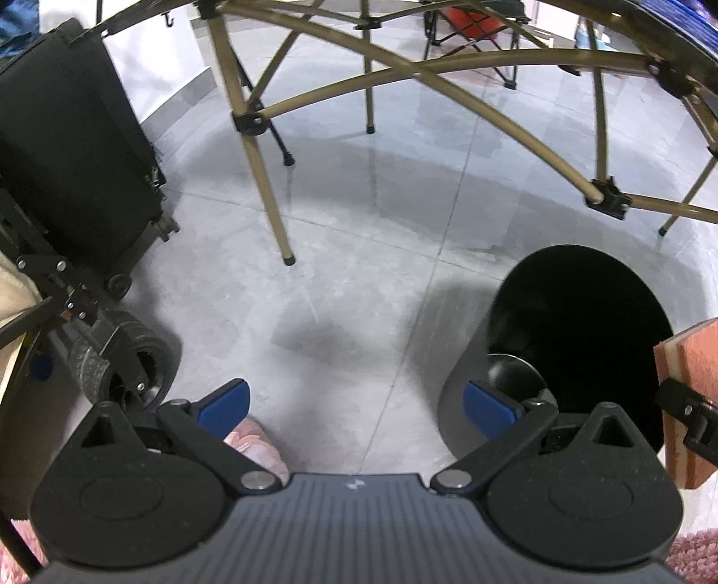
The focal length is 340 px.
> how far away is the bin at (579, 327) from the camera in this shot
A) 165mm
B) 351mm
B) 351mm
> What depth does the camera see the surface at (468, 254) at?
A) 2147mm
B) 315mm
C) 1133mm
D) 597mm
D) 597mm
> Given the small rubber wheel at (130, 364) and the smaller round black disc at (512, 377), return the one closer to the camera.
A) the smaller round black disc
B) the small rubber wheel
B) the small rubber wheel
